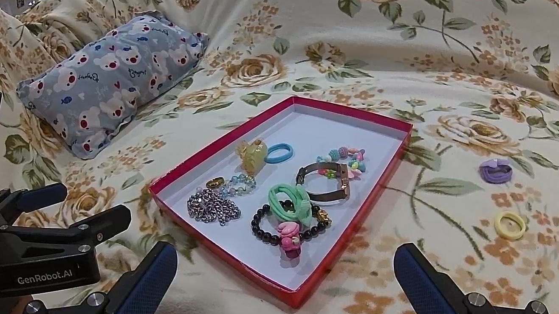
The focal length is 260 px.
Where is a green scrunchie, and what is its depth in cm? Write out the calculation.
Position in the image: (295, 194)
Edge pixels: (269, 205), (311, 205)
Size in the image = 311 - 269 = 42 px
Real size ≈ 3.9 cm
Distance = focal length · real size / size in the image = 260 · 3.9 / 42 = 24.1 cm
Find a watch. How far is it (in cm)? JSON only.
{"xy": [340, 169], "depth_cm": 27.6}
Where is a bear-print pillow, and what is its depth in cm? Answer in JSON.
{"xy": [88, 96], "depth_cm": 49.3}
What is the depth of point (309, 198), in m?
0.250
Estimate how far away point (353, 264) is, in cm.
19.9
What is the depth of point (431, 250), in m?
0.192
